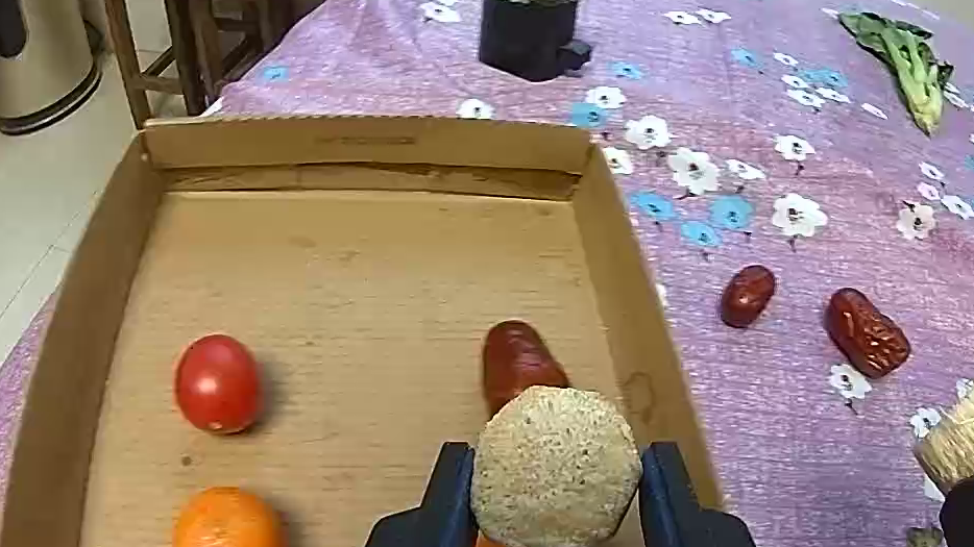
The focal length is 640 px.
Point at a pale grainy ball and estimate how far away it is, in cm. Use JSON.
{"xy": [557, 465], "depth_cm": 10.7}
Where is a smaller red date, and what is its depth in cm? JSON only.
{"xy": [748, 291], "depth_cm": 26.0}
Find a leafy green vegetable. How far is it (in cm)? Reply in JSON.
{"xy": [899, 42], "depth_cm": 48.0}
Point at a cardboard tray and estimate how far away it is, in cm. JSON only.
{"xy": [360, 253], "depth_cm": 25.0}
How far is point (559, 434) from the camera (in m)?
0.11
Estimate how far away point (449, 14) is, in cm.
40.4
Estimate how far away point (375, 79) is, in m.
0.32
